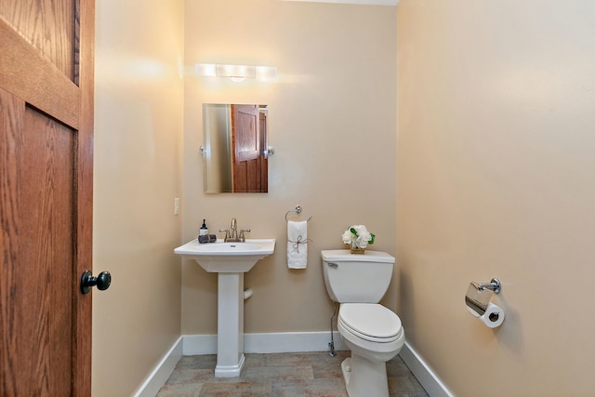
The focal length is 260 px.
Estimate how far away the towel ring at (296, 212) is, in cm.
201.3
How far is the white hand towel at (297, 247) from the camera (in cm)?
191.5
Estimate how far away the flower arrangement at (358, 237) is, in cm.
186.5
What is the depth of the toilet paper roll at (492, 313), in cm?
102.9
